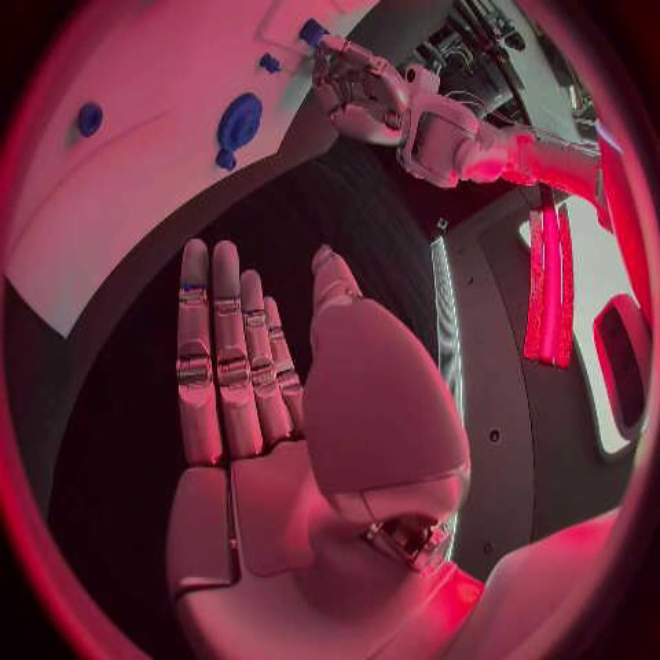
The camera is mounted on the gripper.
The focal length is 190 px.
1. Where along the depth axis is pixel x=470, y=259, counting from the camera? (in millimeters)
1942 millimeters.
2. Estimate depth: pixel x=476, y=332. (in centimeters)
155.7 centimeters.
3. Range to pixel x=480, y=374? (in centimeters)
135.5 centimeters.
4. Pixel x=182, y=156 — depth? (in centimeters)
11.6 centimeters.
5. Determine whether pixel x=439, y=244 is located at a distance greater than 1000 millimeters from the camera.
Yes.
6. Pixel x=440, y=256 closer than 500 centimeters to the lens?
Yes.
